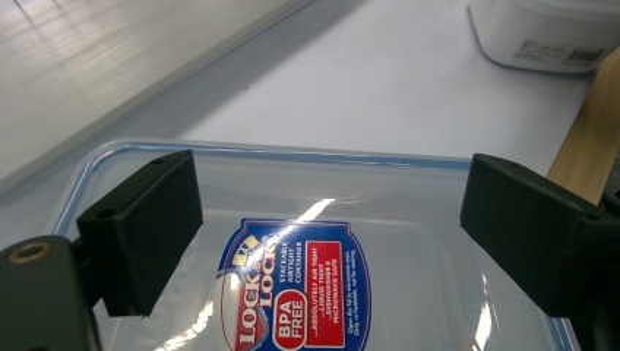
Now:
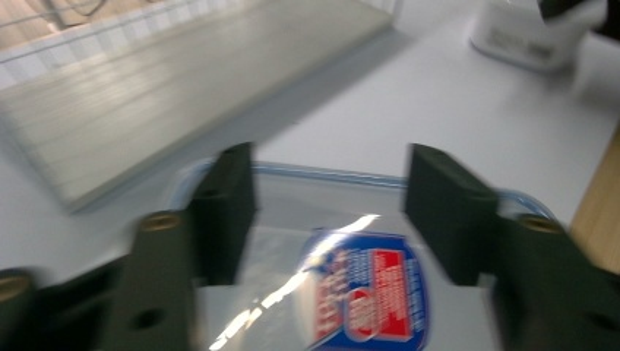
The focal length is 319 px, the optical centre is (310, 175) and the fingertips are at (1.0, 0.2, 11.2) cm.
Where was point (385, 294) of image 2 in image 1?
[319, 294]
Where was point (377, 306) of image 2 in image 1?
[311, 309]
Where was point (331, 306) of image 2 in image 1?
[257, 312]
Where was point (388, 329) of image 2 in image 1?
[322, 335]
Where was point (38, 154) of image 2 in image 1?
out of view
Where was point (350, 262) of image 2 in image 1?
[281, 258]
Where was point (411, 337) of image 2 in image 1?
[348, 342]
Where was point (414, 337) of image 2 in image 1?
[351, 342]
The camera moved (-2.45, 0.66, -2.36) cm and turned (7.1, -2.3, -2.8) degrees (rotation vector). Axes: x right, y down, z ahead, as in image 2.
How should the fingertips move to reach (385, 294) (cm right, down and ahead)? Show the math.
Same point in image 1: (319, 294)
Lens distortion: small
Without the rotation = (319, 294) rotated by (-7.1, 2.3, 2.8) degrees = (326, 342)
Parallax in x = 326 - 385 = -59 px
Pixels from centre = 326 - 310 = 16 px
Depth = (focal length · move right - pixels from centre · move ahead) / parallax = (319 · (-2.45) - 16 · (-2.36)) / (-59) = (-781.55 - (-37.76)) / (-59) = -743.79 / (-59) = 12.6 cm
Right of the camera = (x - centre x) · depth / focal length = (385 - 310) · 12.6 / 319 = 3.0 cm
Down from the camera = (y - centre y) · depth / focal length = (294 - 175) · 12.6 / 319 = 4.7 cm
From the fingertips = (right, down, depth) - fingertips = (3.0, 4.7, 12.6) - (1.0, 0.2, 11.2) = (2.0, 4.5, 1.4) cm
Would closing now pinch that exact spot? no
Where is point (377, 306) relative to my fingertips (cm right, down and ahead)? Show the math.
Same point in image 1: (311, 309)
Lens distortion: small
Without the rotation = (311, 309) rotated by (-7.1, 2.3, 2.8) degrees = (316, 359)
Parallax in x = 316 - 377 = -61 px
Pixels from centre = 316 - 310 = 6 px
Depth = (focal length · move right - pixels from centre · move ahead) / parallax = (319 · (-2.45) - 6 · (-2.36)) / (-61) = (-781.55 - (-14.16)) / (-61) = -767.39 / (-61) = 12.6 cm
Right of the camera = (x - centre x) · depth / focal length = (377 - 310) · 12.6 / 319 = 2.6 cm
Down from the camera = (y - centre y) · depth / focal length = (306 - 175) · 12.6 / 319 = 5.2 cm
From the fingertips = (right, down, depth) - fingertips = (2.6, 5.2, 12.6) - (1.0, 0.2, 11.2) = (1.6, 5.0, 1.4) cm
Would closing now pinch that exact spot? no
